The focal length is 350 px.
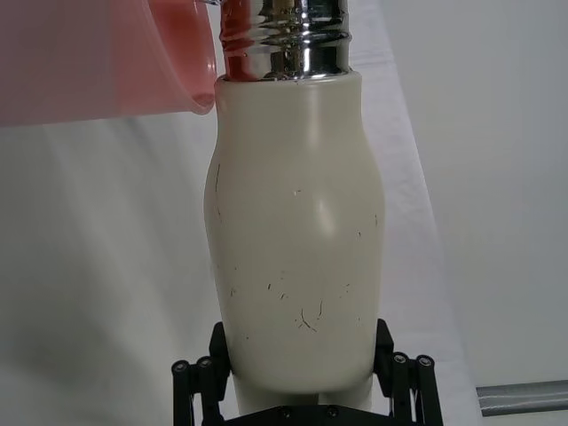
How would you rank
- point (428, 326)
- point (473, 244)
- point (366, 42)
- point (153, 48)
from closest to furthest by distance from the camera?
point (153, 48), point (428, 326), point (366, 42), point (473, 244)

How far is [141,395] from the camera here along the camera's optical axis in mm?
177

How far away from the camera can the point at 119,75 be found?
0.328ft

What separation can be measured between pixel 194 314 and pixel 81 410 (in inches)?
4.80

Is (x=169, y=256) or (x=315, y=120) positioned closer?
(x=315, y=120)

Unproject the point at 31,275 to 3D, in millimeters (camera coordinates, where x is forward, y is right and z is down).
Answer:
(129, -96, 21)

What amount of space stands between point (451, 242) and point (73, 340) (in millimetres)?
758

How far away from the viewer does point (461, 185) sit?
0.778 meters

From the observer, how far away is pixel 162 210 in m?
0.236

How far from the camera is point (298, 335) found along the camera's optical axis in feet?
0.446

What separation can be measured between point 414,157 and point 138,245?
1.768ft

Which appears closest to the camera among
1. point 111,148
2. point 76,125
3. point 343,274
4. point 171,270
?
point 343,274

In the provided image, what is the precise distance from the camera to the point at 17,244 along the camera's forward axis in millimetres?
125

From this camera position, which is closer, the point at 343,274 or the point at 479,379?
the point at 343,274

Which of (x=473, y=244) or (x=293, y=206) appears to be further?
(x=473, y=244)

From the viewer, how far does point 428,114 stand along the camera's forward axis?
0.812 metres

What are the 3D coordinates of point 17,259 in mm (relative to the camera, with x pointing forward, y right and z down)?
(124, -97, 15)

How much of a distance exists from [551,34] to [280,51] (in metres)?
0.994

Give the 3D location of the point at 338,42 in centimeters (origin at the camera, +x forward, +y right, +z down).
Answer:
(10.5, 1.5, -5.3)

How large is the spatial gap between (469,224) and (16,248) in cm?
80.4

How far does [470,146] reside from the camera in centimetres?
79.4

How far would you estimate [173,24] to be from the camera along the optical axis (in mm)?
144

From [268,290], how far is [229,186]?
0.133 ft
